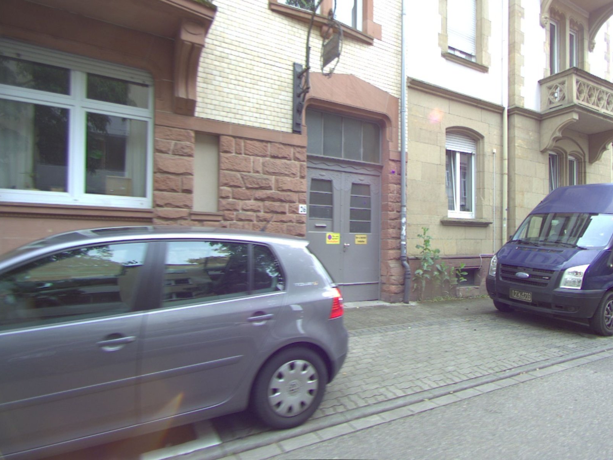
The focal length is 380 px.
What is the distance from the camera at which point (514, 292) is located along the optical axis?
6165mm

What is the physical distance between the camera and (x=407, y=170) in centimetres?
793

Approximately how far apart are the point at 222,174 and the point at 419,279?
14.9 ft

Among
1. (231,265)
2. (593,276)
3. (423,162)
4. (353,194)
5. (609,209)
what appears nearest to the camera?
(231,265)

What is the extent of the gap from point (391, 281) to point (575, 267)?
3172 millimetres

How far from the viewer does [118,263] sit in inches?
142

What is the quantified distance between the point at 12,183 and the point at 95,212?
1.18 meters

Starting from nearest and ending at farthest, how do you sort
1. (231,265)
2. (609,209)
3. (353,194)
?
(231,265), (609,209), (353,194)

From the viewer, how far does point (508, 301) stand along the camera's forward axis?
6.37 meters

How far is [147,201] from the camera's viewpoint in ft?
19.1

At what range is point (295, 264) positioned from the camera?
10.3 feet

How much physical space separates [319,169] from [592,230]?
7.13 metres

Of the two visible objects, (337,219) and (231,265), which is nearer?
(231,265)

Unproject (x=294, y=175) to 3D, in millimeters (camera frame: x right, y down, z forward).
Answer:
(-211, -926, 6676)

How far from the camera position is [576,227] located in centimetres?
721

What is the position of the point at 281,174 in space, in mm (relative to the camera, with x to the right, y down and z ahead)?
(-423, -926, 6580)

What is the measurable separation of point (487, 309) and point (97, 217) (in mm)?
6850

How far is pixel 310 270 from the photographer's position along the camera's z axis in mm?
3118

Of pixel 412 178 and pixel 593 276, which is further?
pixel 412 178

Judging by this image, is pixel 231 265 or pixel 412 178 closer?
pixel 231 265

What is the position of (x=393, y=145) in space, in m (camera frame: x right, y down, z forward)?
(1.81, -1.69, 7.73)

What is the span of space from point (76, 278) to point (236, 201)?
2.98 m

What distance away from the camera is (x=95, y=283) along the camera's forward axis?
3674 mm
